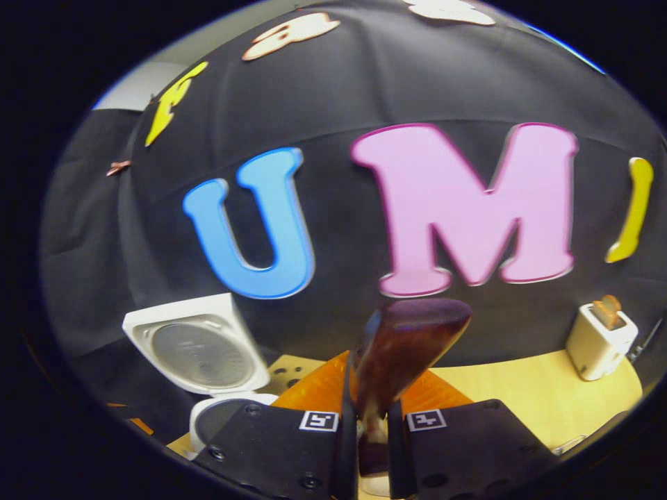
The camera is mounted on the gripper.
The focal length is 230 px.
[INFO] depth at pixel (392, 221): 30.1 cm.
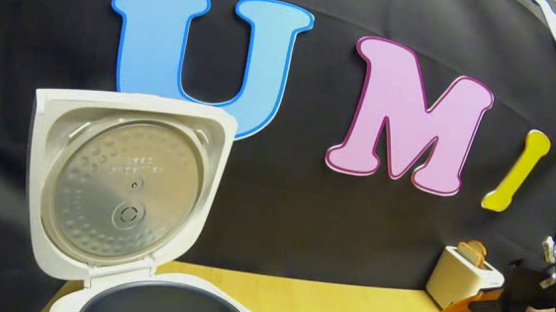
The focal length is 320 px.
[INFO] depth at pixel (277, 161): 57.5 cm.
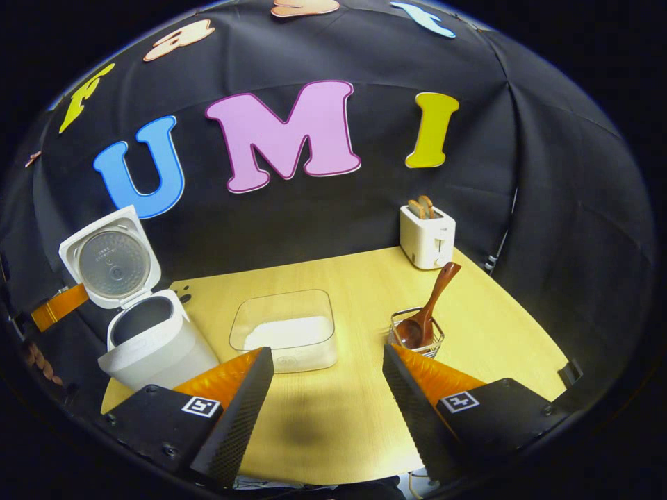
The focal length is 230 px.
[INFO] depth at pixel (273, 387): 34.3 cm.
